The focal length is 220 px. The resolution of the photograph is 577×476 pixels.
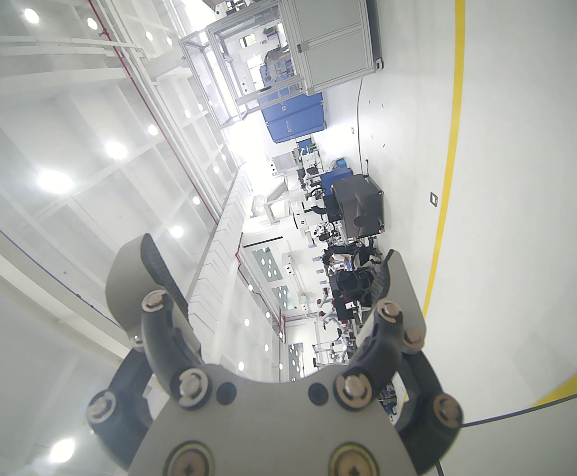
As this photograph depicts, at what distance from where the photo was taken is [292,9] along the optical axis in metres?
1.680

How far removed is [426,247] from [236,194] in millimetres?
5957

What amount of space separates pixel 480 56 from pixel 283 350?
840.0 cm

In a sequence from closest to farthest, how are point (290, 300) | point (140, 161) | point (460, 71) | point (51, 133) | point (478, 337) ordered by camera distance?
point (460, 71) < point (478, 337) < point (51, 133) < point (140, 161) < point (290, 300)

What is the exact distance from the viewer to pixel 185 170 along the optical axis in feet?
18.736

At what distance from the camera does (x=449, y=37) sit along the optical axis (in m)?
1.032

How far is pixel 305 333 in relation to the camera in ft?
25.159

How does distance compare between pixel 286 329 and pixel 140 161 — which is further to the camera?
pixel 286 329

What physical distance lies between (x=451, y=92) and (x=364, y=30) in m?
1.139

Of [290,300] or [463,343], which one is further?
[290,300]

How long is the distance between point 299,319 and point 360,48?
768.6 cm

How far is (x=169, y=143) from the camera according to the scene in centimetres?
534.3

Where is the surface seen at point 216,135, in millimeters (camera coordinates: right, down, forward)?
(-1993, -3462, 7014)

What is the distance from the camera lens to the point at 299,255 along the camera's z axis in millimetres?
7092

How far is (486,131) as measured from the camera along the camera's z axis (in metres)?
1.001

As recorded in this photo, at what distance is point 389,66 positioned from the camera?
5.857ft

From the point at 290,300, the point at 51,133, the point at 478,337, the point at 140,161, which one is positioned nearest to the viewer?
the point at 478,337

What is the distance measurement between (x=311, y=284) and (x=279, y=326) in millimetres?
2075

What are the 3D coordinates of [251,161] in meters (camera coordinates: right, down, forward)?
(-0.917, -2.905, 7.900)

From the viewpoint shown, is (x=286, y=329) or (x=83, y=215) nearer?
(x=83, y=215)

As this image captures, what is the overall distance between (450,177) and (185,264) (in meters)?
5.515

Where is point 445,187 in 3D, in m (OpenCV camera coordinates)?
(1.222, -0.383, 1.509)

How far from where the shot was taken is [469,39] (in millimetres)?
912
